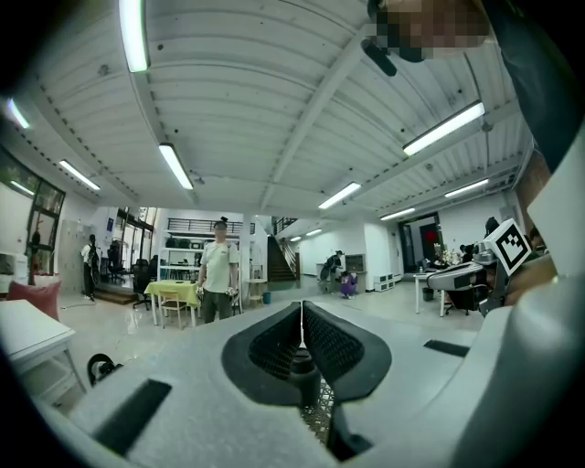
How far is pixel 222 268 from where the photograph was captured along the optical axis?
1.564 meters

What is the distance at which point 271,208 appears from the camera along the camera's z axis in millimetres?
4128

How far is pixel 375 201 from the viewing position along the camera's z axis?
394.1 centimetres

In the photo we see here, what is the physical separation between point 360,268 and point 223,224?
4287mm

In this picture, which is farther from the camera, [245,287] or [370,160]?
[245,287]

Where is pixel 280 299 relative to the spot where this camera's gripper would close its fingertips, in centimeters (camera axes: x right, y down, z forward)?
(-53.6, 178.2, 361.8)

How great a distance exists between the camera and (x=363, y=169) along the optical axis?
247.5 cm

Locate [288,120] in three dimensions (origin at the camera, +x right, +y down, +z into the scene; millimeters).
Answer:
(-131, -1462, 1459)

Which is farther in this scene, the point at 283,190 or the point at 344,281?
the point at 344,281

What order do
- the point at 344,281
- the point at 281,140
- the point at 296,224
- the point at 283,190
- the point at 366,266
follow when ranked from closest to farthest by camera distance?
the point at 281,140, the point at 283,190, the point at 344,281, the point at 366,266, the point at 296,224

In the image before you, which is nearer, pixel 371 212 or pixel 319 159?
pixel 319 159

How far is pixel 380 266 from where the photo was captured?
4.504m

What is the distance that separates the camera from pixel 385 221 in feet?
16.656

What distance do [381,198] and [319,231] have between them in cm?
311.3

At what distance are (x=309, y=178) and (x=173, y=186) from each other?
315.9 cm

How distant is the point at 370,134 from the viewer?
1.626 m

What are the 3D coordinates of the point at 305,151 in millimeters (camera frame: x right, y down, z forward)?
(114, -1353, 2028)

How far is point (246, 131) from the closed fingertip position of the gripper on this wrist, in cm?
218.9

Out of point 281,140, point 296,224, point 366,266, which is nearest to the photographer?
point 281,140

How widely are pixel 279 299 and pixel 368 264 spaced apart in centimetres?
303.0

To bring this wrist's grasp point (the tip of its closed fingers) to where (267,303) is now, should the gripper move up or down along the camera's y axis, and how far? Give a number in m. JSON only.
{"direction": "down", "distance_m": 1.793}

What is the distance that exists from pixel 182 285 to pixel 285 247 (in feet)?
14.935

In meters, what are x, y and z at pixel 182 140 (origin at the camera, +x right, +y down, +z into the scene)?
(-1.710, -1.400, 1.439)

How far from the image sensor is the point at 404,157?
6.546ft

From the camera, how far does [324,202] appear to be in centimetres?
303.6

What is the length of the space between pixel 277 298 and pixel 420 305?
359.4cm

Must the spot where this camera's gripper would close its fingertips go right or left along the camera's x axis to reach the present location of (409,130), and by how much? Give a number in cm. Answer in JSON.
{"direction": "right", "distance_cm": 162.0}
